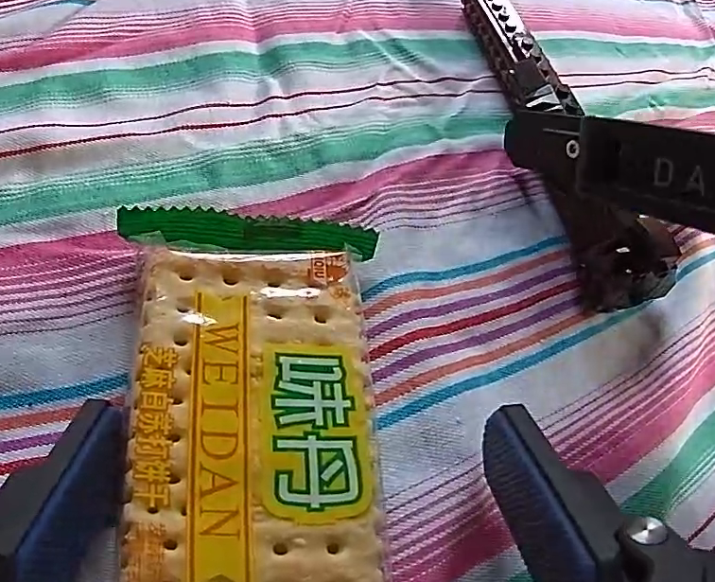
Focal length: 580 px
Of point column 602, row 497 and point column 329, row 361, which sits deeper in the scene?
point column 329, row 361
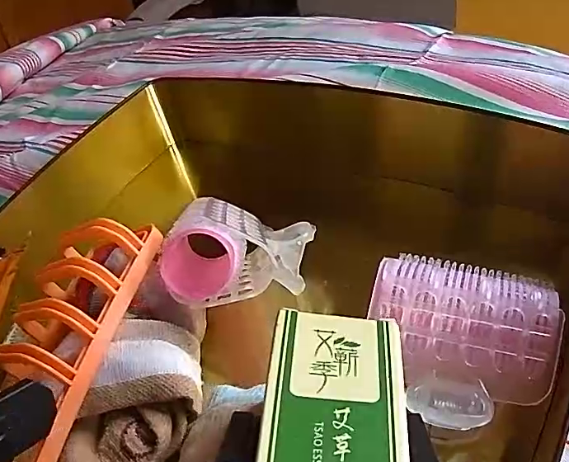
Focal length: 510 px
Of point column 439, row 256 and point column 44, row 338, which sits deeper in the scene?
point column 439, row 256
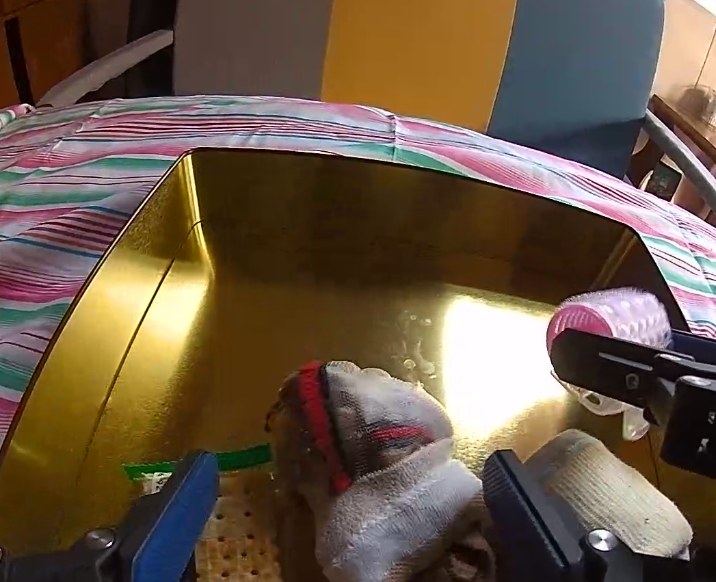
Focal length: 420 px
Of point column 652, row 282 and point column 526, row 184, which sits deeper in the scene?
point column 526, row 184
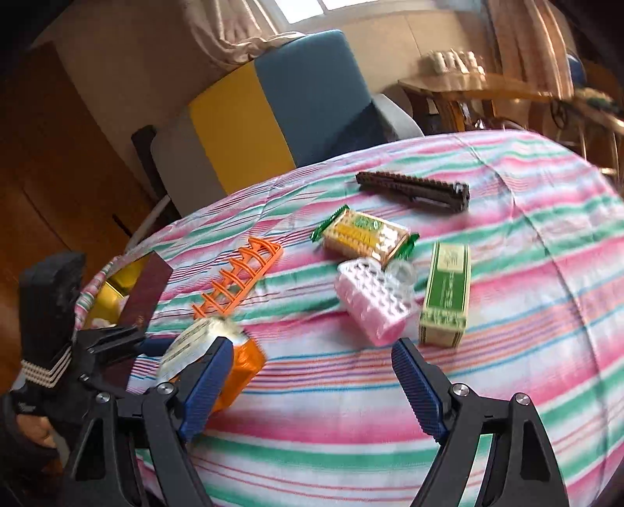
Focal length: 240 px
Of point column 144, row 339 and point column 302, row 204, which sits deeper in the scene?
point column 302, row 204
